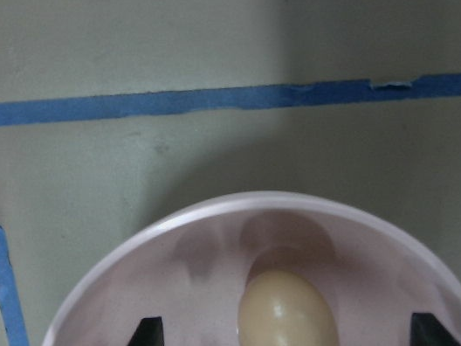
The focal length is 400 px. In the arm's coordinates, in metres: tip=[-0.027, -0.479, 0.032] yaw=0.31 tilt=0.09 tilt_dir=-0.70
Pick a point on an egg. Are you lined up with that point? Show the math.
Egg: at (286, 329)
Where the gripper would land: (281, 317)
Gap right in the image ≈ 0.003 m
Gap up in the image ≈ -0.005 m
Image right, in the arm's axes = (cos(yaw), sin(yaw)) = (cos(0.31), sin(0.31)) = (0.952, 0.305)
Image up, in the arm's axes = (-sin(yaw), cos(yaw)) = (-0.305, 0.952)
Move = gap right × image right + gap up × image up = 0.003 × (0.952, 0.305) + (-0.005) × (-0.305, 0.952) = (0.004, -0.004) m
Target = tip + move = (-0.027, -0.479) + (0.004, -0.004) = (-0.023, -0.483) m
Length of the move = √(0.004² + (-0.004)²) = 0.006 m
Lined up (within 0.02 m)? 0.006 < 0.02, so yes
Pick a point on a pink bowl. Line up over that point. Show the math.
Pink bowl: at (189, 268)
Where the gripper would land: (281, 317)
Gap right in the image ≈ -0.039 m
Gap up in the image ≈ 0.015 m
Image right, in the arm's axes = (cos(yaw), sin(yaw)) = (cos(0.31), sin(0.31)) = (0.952, 0.305)
Image up, in the arm's axes = (-sin(yaw), cos(yaw)) = (-0.305, 0.952)
Move = gap right × image right + gap up × image up = -0.039 × (0.952, 0.305) + 0.015 × (-0.305, 0.952) = (-0.042, 0.002) m
Target = tip + move = (-0.027, -0.479) + (-0.042, 0.002) = (-0.069, -0.477) m
Length of the move = √((-0.042)² + 0.002²) = 0.042 m
Lined up before the move (within 0.02 m)? 0.042 ≥ 0.02, so no
